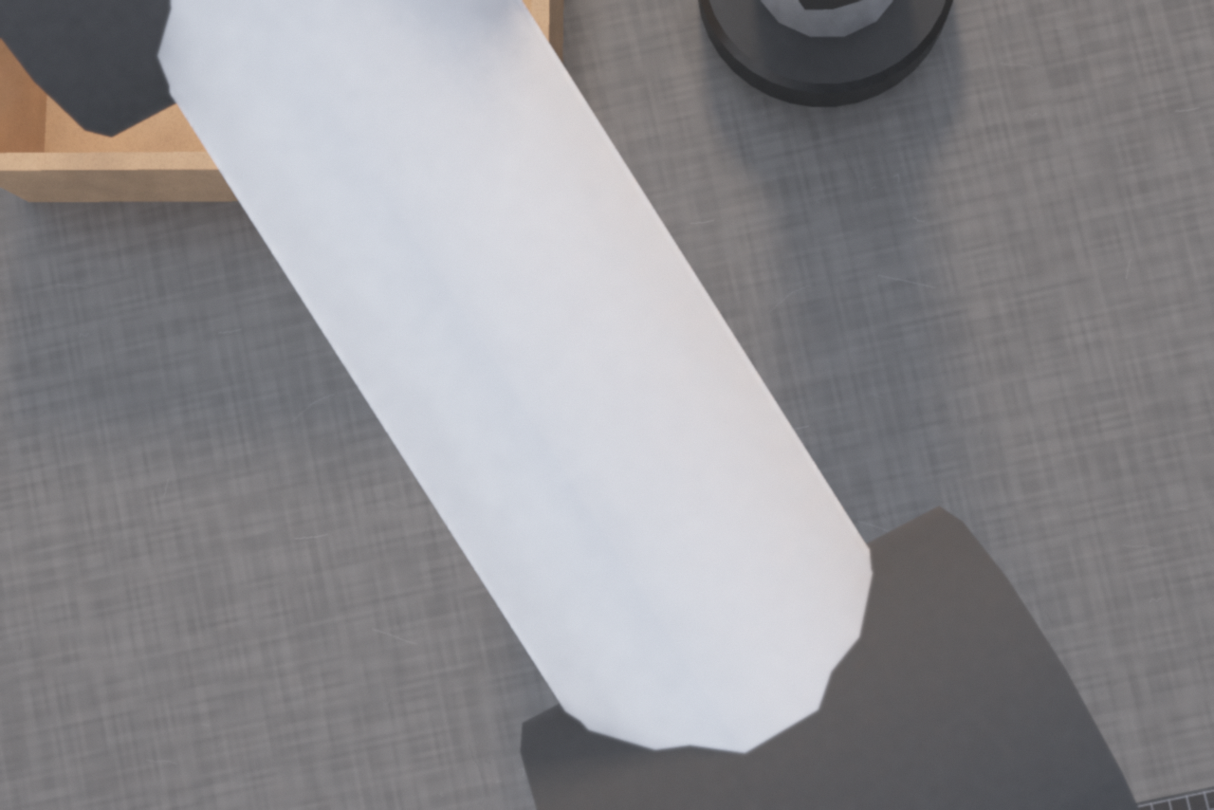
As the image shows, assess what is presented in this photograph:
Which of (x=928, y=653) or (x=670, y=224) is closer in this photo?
(x=928, y=653)

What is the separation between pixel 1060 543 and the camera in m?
0.870

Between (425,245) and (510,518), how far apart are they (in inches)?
1.95

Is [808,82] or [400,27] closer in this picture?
[400,27]

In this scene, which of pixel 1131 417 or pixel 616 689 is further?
pixel 1131 417

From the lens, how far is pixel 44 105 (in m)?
0.925

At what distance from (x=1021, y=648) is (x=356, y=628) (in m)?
0.650

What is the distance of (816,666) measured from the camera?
0.286 metres

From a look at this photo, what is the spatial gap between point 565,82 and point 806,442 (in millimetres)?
597

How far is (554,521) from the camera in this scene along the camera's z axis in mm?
286

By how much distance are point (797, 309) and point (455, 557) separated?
228mm

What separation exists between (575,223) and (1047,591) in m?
0.641

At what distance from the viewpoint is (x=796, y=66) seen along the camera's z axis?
0.869 metres

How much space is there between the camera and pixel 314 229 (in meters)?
0.289

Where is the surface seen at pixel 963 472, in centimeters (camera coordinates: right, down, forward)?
(18.9, 3.6, 87.7)

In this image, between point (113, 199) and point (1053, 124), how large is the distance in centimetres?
51.8

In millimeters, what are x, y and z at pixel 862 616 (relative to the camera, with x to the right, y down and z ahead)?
(46, 38, 294)

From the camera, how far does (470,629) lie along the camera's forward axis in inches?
34.92

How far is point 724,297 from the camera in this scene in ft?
2.936

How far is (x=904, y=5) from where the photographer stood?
0.868 meters

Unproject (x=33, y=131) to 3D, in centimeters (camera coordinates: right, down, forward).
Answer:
(-31.6, -15.1, 91.1)
